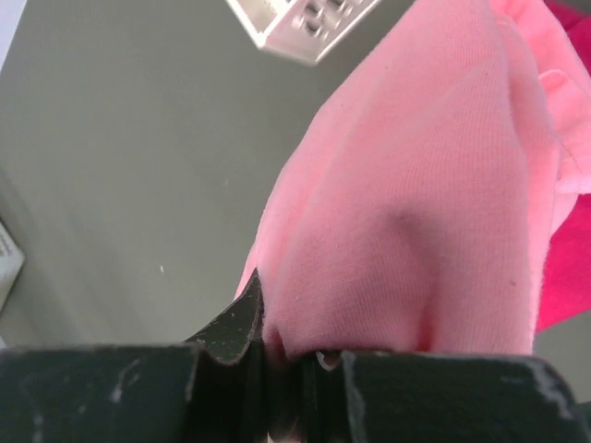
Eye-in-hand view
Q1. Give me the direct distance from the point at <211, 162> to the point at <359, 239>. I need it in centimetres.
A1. approximately 33.8 cm

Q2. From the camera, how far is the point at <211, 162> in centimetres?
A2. approximately 39.6 cm

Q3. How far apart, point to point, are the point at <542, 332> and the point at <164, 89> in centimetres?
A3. approximately 43.4 cm

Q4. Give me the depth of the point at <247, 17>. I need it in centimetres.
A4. approximately 24.3 cm

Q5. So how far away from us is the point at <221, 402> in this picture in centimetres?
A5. approximately 3.2 cm

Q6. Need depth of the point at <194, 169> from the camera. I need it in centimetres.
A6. approximately 41.0 cm

